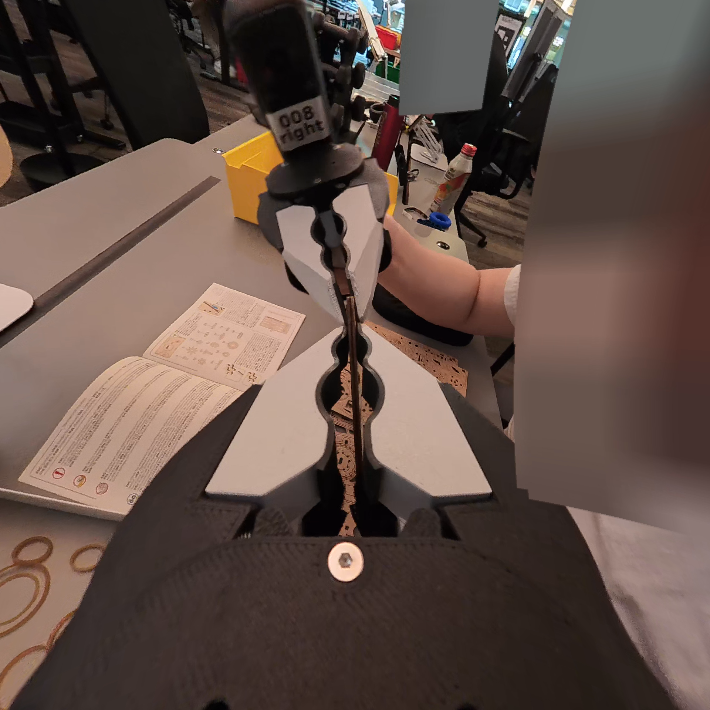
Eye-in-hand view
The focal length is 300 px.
Of pixel (219, 86) and pixel (321, 262), the shallower in depth is pixel (321, 262).
Pixel (26, 338) lies at roughly 0.313 m from the camera.
When pixel (636, 570) and pixel (212, 271) are compared by distance to the camera, the closer is pixel (636, 570).
Pixel (239, 472) lies at a distance from pixel (212, 271) of about 0.452 m.
The depth of pixel (185, 9) is 3.145 m.
From the lens, pixel (239, 472) is about 0.069 m away.
The 3D distance between pixel (185, 9) and pixel (636, 570) comes to 5.200 m.
